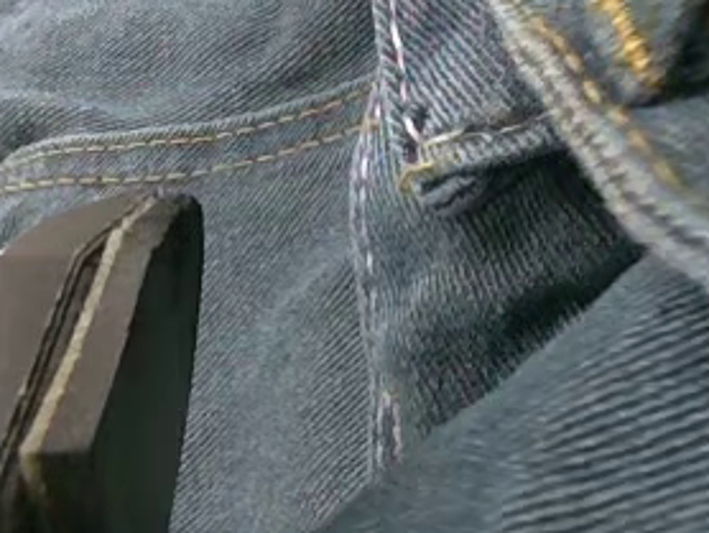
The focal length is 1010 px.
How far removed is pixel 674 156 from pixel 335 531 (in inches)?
1.33

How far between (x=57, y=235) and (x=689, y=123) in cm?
4.7

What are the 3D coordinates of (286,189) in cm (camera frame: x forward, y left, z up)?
(12.6, 0.9, 1.0)

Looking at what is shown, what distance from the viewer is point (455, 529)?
0.07m

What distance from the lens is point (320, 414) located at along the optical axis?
11.2cm

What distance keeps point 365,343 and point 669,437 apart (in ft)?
0.17

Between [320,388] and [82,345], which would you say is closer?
[82,345]

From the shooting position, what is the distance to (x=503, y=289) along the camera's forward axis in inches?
4.49

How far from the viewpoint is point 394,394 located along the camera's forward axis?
0.395 ft

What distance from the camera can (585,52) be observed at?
0.258ft

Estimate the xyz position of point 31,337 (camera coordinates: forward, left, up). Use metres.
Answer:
(0.066, 0.021, -0.005)

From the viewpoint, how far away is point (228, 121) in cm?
14.1

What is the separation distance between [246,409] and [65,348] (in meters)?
0.06

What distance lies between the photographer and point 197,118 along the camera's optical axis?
0.14 m

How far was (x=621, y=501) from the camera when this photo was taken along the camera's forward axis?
64mm

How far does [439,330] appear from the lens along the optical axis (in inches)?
4.65

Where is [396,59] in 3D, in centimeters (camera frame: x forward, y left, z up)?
(12.7, -0.5, 2.7)

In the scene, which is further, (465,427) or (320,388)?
(320,388)
